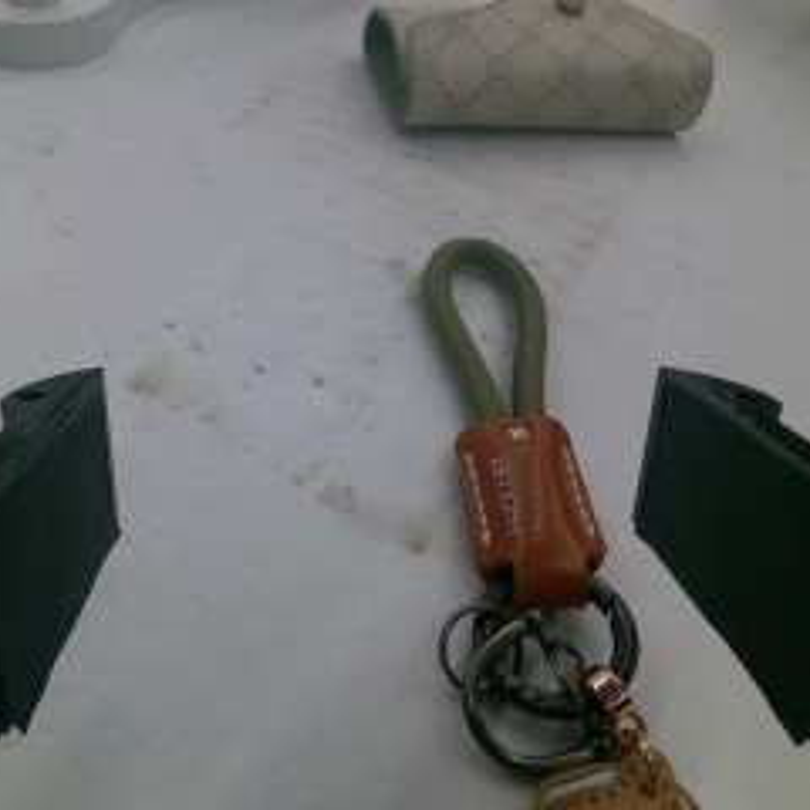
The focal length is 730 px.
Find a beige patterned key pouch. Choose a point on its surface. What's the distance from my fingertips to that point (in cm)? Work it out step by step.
Where the fingertips would meet: at (377, 446), depth ~ 11.2 cm
Beige patterned key pouch: at (518, 62), depth ~ 23.3 cm
Ahead = object depth - fingertip depth = 23.3 - 11.2 = 12.1 cm
Right of the fingertips ~ 5.7 cm
Down from the fingertips ~ -11.6 cm
Total distance = sqrt(ahead**2 + right**2 + down**2) = sqrt(12.1**2 + 5.7**2 + (-11.6)**2) = 17.7 cm
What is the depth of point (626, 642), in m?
0.128
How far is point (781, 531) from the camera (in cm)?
7.7
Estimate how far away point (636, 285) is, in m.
0.210
